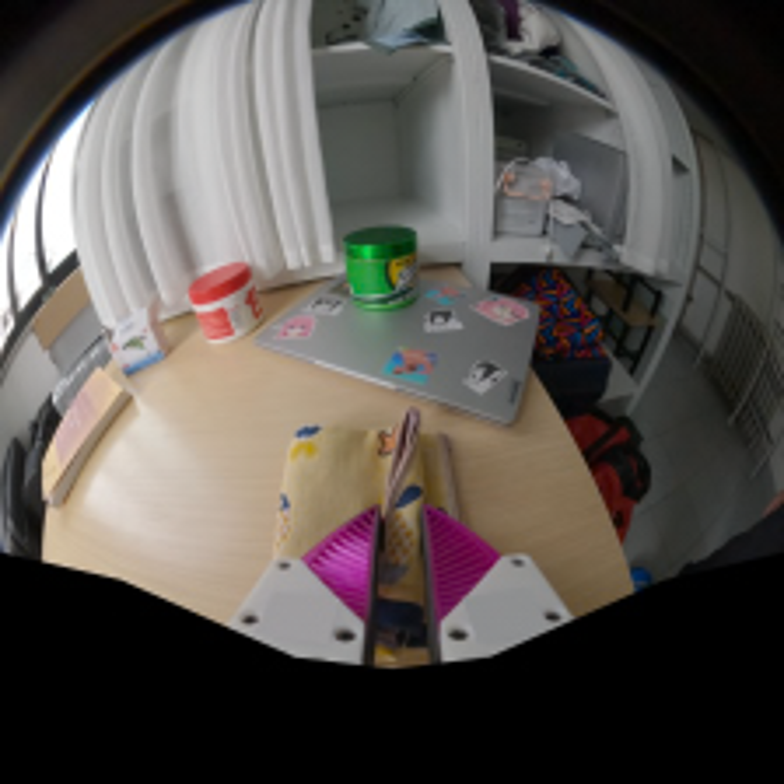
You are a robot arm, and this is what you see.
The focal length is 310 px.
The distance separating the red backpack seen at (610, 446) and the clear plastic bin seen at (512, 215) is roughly 78.8 cm.
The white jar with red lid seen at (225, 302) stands 8.8 cm high.
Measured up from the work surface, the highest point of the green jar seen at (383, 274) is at 10.3 cm.
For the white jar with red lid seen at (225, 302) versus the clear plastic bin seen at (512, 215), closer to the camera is the white jar with red lid.
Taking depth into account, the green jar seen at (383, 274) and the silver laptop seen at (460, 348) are 12.3 cm apart.
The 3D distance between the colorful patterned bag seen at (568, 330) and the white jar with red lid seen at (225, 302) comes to 71.7 cm.
